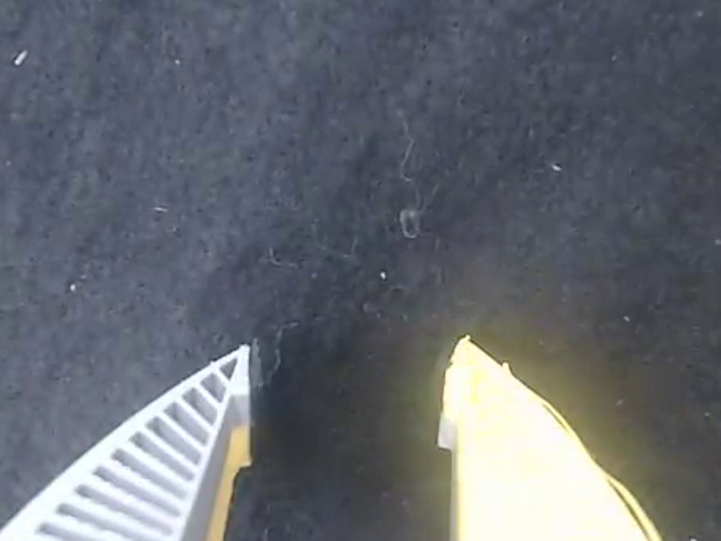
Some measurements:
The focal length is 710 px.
So how far is the surface at [347, 471] from the surface at [154, 516]? Reply in plain English.
Taking depth into account, the surface at [347, 471] and the surface at [154, 516] are 5.4 cm apart.

Please tell me the depth of the surface at [347, 471] as seen from the camera. Reply in plain English.
Along the camera's viewing axis, the surface at [347, 471] is 14.0 cm out.

From this vantage point, how far off is the surface at [503, 159]? Reply in plain English.
Along the camera's viewing axis, the surface at [503, 159] is 14.0 cm out.

Give an estimate of the distance between the surface at [289, 527] and the surface at [680, 92]. Reply in plain English.
A straight line from the surface at [289, 527] to the surface at [680, 92] would be 11.3 cm long.

Estimate the true distance between the surface at [503, 159] and the surface at [287, 92]. Reply in plain English.
The surface at [503, 159] and the surface at [287, 92] sit about 4.5 cm from each other.

From where this photo was taken, how far away is the surface at [287, 92]? Reply in plain English.
The surface at [287, 92] is at a depth of 14.5 cm.

What's the depth to the surface at [289, 527]? Reply in plain English.
Along the camera's viewing axis, the surface at [289, 527] is 14.1 cm out.

